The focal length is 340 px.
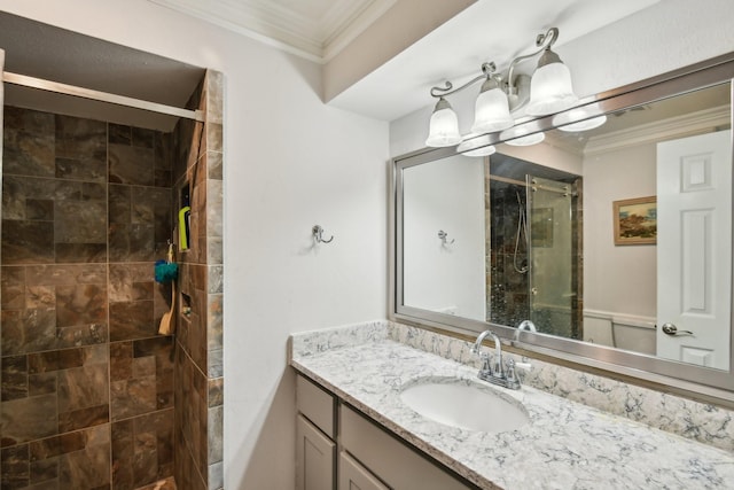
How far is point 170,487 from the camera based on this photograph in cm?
208

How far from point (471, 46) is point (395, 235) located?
0.99m

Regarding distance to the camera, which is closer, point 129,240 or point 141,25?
point 141,25

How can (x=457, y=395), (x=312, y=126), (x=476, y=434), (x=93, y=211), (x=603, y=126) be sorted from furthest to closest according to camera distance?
1. (x=93, y=211)
2. (x=312, y=126)
3. (x=457, y=395)
4. (x=603, y=126)
5. (x=476, y=434)

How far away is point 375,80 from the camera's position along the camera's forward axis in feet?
4.85

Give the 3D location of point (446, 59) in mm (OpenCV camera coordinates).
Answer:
(305, -712, 1305)

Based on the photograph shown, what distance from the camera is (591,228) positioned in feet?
3.87

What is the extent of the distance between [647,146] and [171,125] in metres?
2.36

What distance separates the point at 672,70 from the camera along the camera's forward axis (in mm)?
974

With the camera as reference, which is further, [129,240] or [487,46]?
[129,240]

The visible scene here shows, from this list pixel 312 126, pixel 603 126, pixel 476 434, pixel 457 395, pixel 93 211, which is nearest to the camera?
pixel 476 434

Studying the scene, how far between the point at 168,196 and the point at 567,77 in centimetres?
224

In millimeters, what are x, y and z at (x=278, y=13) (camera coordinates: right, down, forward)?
(-385, -1003, 1474)

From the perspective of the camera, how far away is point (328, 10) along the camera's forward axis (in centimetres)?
147

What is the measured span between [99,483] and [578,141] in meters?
2.95

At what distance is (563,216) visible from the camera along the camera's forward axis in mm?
1262

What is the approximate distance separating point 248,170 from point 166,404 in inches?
65.8

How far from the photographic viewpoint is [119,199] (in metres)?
2.05

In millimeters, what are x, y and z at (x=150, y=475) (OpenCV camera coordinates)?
(-1330, 1418, 2094)

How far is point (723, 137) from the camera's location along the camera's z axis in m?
0.91

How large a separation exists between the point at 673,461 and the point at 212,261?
1542 mm

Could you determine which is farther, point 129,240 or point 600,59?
point 129,240

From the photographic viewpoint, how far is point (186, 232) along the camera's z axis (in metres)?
1.68
